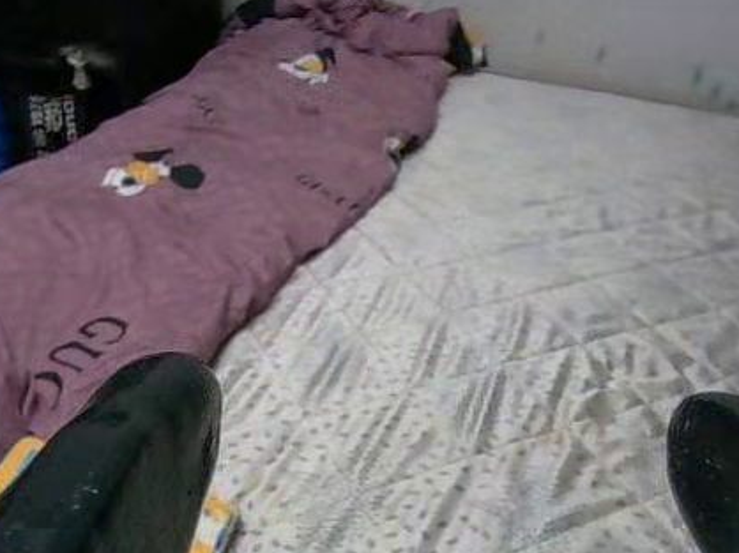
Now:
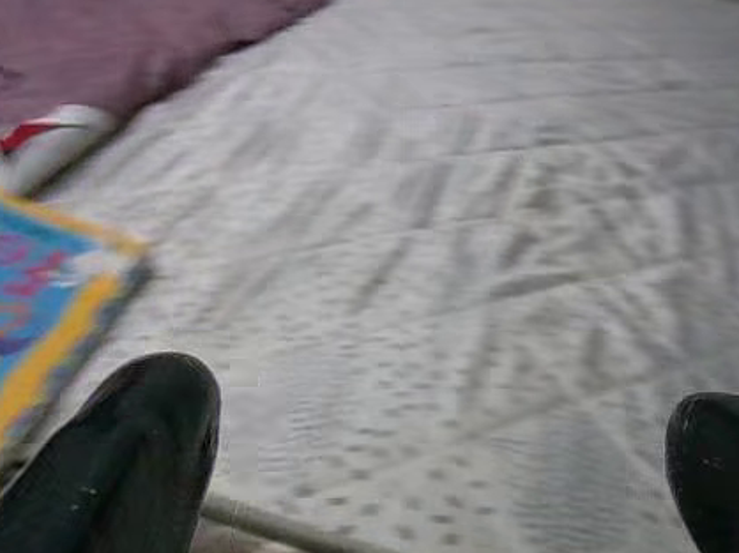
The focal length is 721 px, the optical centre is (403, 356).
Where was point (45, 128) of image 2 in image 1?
hidden
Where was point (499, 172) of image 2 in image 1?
[552, 377]
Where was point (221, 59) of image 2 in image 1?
[297, 271]
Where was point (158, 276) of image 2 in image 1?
[245, 531]
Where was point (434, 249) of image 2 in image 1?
[491, 479]
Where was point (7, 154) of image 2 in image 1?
hidden
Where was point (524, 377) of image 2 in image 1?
out of view
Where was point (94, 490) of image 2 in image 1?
on the gripper
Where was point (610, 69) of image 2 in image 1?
[662, 233]
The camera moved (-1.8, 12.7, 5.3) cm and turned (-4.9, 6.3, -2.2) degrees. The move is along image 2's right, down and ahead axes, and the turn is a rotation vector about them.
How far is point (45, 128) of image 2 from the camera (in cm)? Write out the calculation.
Same point in image 1: hidden, so can't triangulate
Depth by eye: about 50.0 cm
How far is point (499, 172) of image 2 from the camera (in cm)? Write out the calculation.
Same point in image 1: (552, 377)
Lens distortion: small
With the camera's turn undone = (552, 377) rotated by (4.9, -6.3, 2.2) degrees = (471, 320)
Parallax in y = 320 - 172 = 148 px
Pixels from centre = 320 - 356 = -36 px
Depth = (focal length * move down - pixels from centre * move ahead) / parallax = (721 * 12.7 - (-36) * 5.3) / 148 = (9156.7 - (-190.8)) / 148 = 9347.5 / 148 = 63.2 cm
